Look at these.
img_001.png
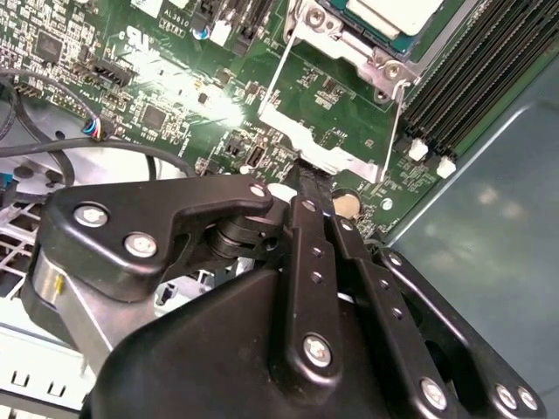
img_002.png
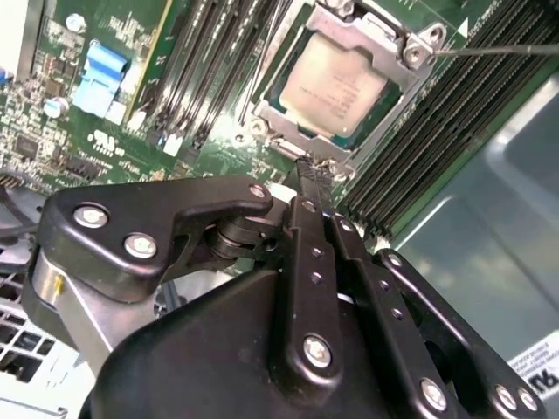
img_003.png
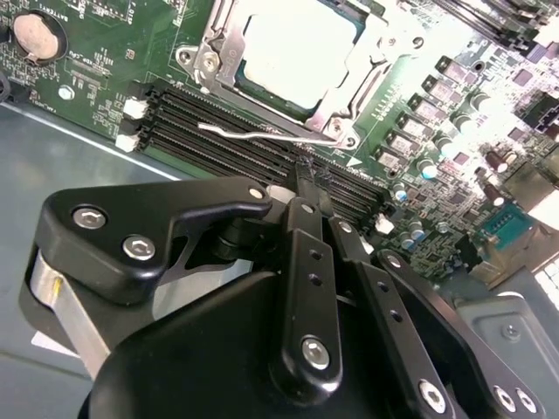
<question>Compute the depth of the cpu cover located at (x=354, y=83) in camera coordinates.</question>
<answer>around 0.164 m</answer>
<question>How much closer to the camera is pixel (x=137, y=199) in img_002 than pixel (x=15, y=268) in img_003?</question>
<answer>0.042 m</answer>
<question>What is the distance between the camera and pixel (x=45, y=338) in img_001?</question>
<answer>around 0.169 m</answer>
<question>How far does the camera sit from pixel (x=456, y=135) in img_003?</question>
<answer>around 0.180 m</answer>
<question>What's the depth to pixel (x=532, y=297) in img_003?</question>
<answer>around 0.179 m</answer>
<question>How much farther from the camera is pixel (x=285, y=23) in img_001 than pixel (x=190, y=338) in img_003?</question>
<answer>0.102 m</answer>
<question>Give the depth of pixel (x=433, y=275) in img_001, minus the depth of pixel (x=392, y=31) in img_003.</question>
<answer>0.033 m</answer>
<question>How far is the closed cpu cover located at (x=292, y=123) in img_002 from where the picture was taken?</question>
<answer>around 0.180 m</answer>
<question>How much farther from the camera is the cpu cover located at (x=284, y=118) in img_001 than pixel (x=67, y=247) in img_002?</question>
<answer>0.125 m</answer>
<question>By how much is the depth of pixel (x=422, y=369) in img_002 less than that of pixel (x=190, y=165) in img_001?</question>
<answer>0.137 m</answer>
